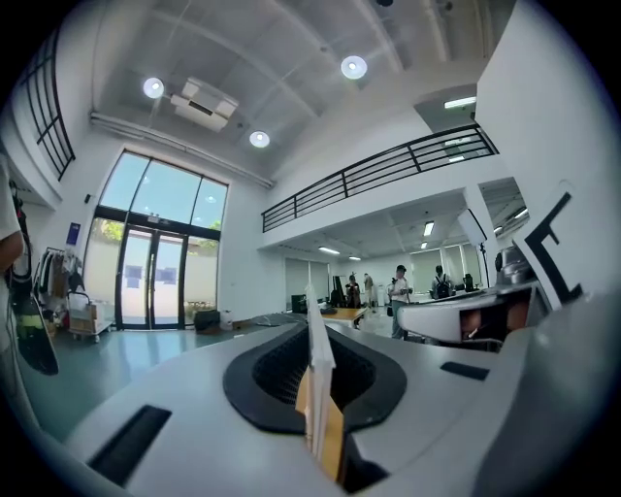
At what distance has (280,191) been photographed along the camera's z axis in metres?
4.33

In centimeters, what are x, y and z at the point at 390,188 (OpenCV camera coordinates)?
(135.6, -111.4, 211.6)

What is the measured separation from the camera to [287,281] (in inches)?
208.34

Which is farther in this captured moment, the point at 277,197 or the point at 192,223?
the point at 277,197

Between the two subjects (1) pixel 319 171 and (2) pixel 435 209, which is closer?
(2) pixel 435 209

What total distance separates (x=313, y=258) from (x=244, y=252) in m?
3.30

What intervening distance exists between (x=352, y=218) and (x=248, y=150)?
4322 millimetres

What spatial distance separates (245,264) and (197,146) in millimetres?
3714

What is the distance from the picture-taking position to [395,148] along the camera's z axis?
2.15m

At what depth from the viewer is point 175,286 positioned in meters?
2.73

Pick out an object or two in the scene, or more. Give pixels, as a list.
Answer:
- thin white card (315, 365)

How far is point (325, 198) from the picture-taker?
3.16 meters

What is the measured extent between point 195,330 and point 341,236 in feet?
14.67

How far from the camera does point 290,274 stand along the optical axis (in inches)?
214.12

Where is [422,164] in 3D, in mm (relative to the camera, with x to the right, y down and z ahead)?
(1956, -1572, 1898)

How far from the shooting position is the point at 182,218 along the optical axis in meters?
3.04

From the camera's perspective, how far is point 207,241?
137.82 inches

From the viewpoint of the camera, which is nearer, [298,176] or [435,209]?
[435,209]
